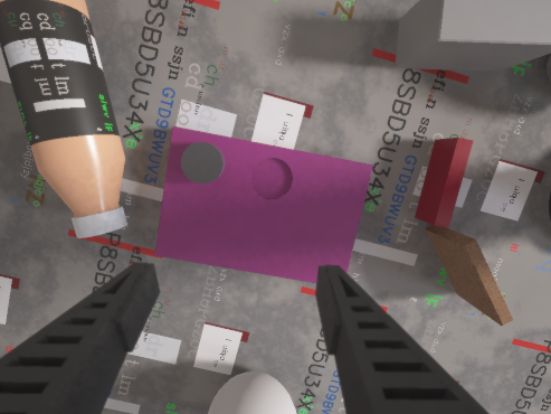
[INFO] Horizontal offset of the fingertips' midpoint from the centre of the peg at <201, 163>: 4.8 centimetres
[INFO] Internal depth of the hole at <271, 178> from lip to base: 0.3 centimetres
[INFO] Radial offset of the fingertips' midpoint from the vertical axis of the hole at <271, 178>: 3.1 centimetres
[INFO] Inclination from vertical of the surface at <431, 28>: 0°
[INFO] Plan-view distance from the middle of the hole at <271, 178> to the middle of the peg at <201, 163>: 4.7 centimetres
